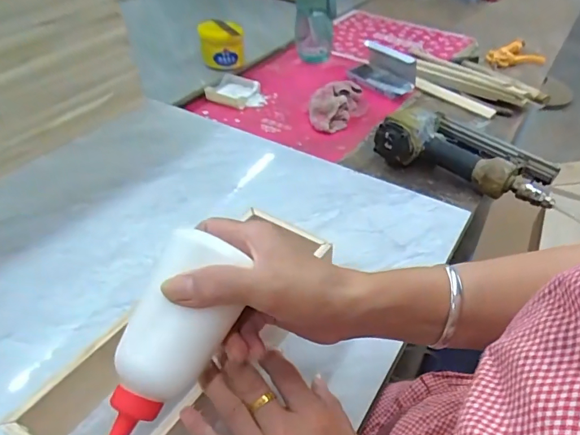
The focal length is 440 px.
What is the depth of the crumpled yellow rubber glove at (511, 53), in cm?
96.0
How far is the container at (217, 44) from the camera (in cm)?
81.5
